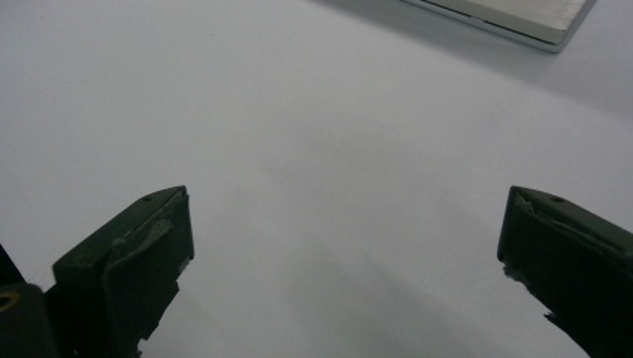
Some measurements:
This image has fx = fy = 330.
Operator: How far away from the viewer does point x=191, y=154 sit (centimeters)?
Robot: 17.8
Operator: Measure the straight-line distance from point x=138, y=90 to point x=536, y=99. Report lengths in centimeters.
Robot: 25.1
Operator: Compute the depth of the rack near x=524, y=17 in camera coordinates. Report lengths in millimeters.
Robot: 219
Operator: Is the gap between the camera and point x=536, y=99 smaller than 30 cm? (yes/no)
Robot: yes
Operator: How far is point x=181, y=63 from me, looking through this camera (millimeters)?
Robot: 225
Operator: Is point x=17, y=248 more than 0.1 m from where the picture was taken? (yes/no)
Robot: yes
